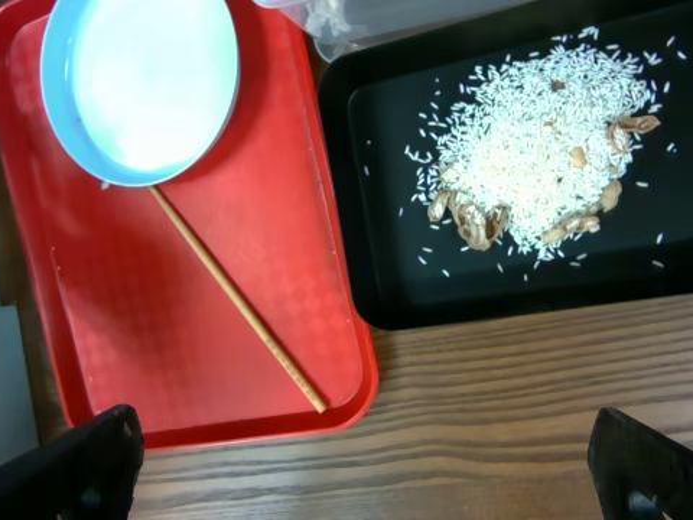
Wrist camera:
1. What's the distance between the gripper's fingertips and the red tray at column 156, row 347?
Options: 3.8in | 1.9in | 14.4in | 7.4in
14.4in
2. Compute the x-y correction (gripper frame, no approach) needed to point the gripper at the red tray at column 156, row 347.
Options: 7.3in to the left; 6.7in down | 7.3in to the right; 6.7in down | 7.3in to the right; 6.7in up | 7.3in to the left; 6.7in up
7.3in to the left; 6.7in down
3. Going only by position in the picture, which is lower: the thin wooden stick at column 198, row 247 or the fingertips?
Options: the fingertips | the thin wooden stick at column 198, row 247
the fingertips
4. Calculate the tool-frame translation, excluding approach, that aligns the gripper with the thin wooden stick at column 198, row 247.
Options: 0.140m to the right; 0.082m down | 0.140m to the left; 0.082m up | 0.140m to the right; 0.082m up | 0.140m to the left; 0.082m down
0.140m to the left; 0.082m down
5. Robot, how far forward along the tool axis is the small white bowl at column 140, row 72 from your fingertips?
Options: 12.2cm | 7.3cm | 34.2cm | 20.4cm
34.2cm
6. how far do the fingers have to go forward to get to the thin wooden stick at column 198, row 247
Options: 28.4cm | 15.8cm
28.4cm
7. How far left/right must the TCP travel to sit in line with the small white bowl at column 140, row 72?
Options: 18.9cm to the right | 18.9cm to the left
18.9cm to the left
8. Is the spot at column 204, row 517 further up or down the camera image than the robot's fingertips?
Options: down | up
down
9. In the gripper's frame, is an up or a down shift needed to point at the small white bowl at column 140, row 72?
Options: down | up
up
